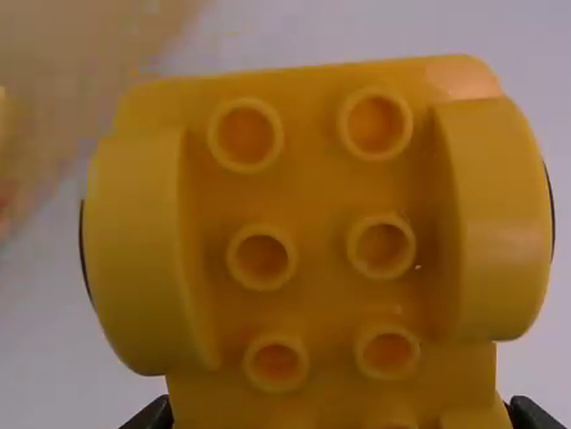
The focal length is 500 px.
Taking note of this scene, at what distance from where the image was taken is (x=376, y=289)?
0.246 ft

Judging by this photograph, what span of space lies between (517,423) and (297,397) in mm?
37

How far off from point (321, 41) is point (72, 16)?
99mm

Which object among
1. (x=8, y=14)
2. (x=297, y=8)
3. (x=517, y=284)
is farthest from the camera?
(x=297, y=8)

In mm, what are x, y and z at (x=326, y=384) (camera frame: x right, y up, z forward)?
(7, -27, 78)

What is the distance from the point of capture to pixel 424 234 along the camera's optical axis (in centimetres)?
7.3

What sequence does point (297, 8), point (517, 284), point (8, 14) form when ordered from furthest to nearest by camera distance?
point (297, 8) → point (8, 14) → point (517, 284)

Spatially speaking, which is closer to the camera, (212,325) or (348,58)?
(212,325)

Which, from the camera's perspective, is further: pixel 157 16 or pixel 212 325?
pixel 157 16

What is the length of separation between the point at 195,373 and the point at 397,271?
0.035 m

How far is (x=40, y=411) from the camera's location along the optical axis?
202 millimetres

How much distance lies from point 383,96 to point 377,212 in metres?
0.016

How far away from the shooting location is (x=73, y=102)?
20.4 cm

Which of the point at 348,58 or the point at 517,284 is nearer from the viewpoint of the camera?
the point at 517,284

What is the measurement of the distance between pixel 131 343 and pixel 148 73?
0.160 m

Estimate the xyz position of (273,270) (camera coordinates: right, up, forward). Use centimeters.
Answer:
(-0.2, -0.8, 7.4)

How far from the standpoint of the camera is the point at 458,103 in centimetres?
7.0

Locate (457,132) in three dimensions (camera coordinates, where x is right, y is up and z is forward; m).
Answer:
(0.023, 0.011, 0.067)

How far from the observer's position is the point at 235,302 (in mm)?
76

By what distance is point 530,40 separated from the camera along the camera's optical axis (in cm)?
24.2

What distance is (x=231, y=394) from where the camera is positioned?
7.9cm

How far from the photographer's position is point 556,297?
0.245 m
